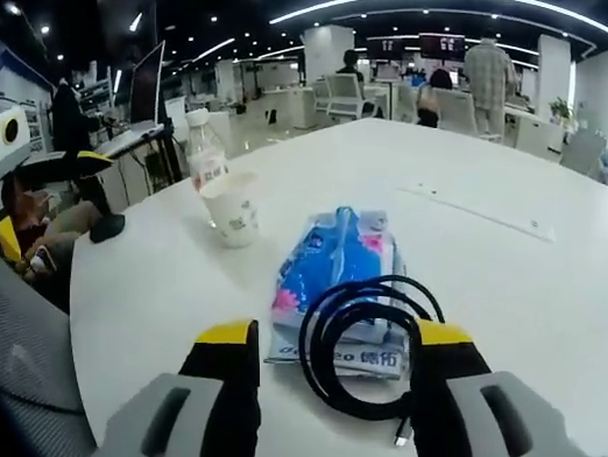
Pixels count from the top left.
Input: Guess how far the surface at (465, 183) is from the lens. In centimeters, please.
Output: 41.0 cm
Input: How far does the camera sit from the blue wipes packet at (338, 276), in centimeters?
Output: 19.8 cm
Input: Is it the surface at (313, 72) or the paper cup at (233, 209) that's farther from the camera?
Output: the surface at (313, 72)
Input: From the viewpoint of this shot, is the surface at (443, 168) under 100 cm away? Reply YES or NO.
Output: YES
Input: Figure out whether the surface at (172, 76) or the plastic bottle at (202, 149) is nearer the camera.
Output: the plastic bottle at (202, 149)
